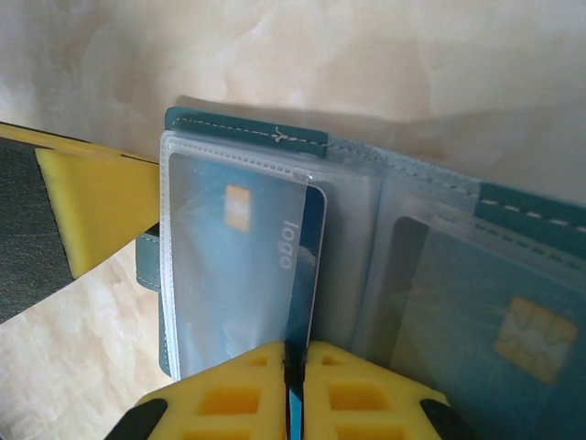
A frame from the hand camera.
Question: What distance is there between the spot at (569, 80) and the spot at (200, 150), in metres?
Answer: 0.081 metres

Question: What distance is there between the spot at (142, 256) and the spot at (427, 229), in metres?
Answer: 0.102 metres

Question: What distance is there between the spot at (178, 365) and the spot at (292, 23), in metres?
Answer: 0.115 metres

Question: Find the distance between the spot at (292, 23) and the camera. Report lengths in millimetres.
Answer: 89 millimetres

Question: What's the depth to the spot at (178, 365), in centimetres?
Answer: 12.8 centimetres

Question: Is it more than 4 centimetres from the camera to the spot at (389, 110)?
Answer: yes

